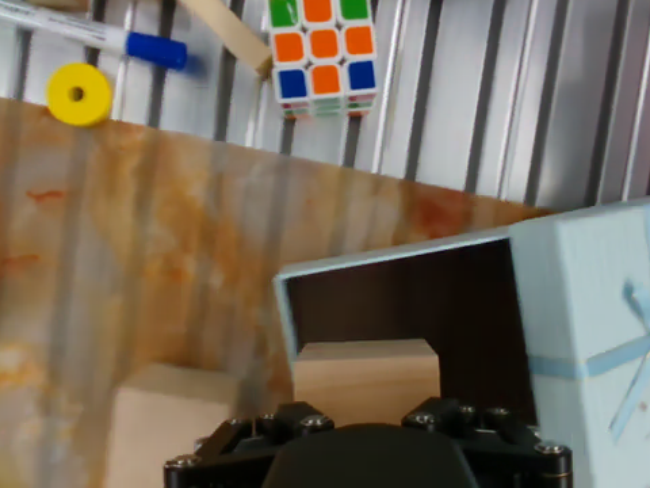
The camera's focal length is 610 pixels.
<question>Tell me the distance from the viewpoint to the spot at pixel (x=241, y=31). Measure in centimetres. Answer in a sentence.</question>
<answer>The spot at pixel (x=241, y=31) sits 36.7 centimetres from the camera.</answer>
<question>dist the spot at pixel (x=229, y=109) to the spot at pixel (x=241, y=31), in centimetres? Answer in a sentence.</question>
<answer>The straight-line distance between the spot at pixel (x=229, y=109) and the spot at pixel (x=241, y=31) is 4.8 centimetres.</answer>
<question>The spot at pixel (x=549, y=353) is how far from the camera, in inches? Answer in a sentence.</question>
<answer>The camera sees the spot at pixel (x=549, y=353) at a depth of 13.1 inches.</answer>
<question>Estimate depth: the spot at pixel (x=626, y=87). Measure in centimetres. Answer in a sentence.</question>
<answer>The camera is separated from the spot at pixel (x=626, y=87) by 39.3 centimetres.</answer>
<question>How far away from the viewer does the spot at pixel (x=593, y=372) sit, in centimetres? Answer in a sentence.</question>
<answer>Looking through the camera, the spot at pixel (x=593, y=372) is about 31.4 centimetres away.</answer>
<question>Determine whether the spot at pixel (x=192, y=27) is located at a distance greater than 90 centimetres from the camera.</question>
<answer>no</answer>
